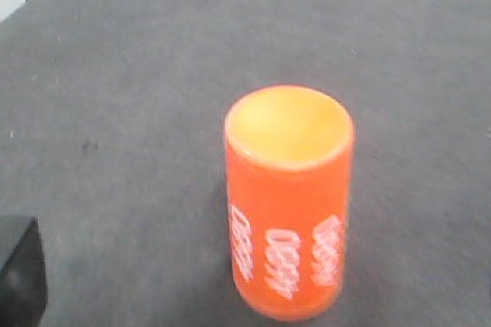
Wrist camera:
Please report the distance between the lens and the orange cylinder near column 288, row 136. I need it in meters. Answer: 0.209m
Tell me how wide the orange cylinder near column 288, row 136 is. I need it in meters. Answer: 0.042m
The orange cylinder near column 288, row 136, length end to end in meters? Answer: 0.087m
